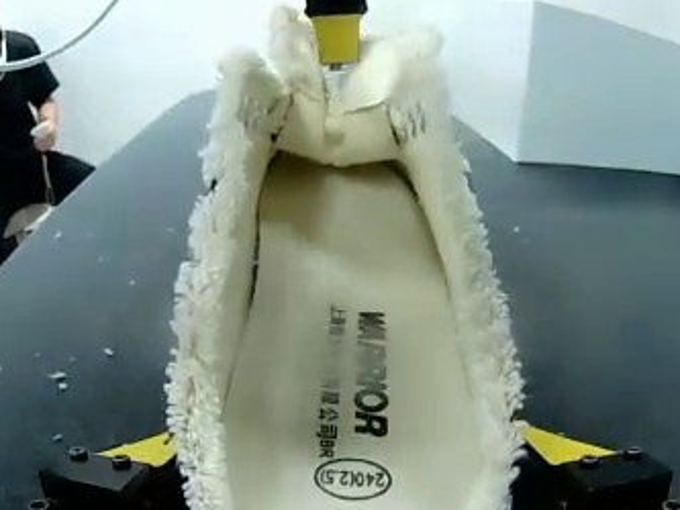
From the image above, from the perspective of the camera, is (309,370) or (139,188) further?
(139,188)

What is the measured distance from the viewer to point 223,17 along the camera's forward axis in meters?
1.32

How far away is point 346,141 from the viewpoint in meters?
0.18

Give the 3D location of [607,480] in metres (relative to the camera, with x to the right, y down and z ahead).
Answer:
(0.049, 0.041, 0.060)

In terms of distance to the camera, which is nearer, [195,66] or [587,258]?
[587,258]

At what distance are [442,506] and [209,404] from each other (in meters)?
0.05

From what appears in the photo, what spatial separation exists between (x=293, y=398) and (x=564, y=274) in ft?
0.53

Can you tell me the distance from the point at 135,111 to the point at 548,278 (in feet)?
5.46

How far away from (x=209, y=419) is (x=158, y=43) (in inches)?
64.47

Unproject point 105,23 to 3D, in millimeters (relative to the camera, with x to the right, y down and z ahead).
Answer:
(-893, -886, 1286)

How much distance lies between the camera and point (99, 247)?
0.742 ft

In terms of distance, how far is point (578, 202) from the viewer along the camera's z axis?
27.7 cm

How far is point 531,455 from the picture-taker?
0.267 ft

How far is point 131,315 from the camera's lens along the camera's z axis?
0.17 m

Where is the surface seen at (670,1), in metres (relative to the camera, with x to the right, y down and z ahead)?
(1.367, -1.115, 1.176)

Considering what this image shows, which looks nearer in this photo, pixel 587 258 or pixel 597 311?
pixel 597 311

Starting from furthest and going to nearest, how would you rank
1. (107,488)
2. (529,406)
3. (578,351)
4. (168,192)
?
(168,192)
(578,351)
(529,406)
(107,488)

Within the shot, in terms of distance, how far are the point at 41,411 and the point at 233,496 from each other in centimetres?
10.4

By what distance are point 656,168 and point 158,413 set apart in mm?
474

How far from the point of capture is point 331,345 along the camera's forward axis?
11.8 cm

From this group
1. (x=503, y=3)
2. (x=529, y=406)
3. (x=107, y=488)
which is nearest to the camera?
(x=107, y=488)

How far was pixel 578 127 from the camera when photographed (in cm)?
33.0

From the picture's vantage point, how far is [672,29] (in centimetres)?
124.8
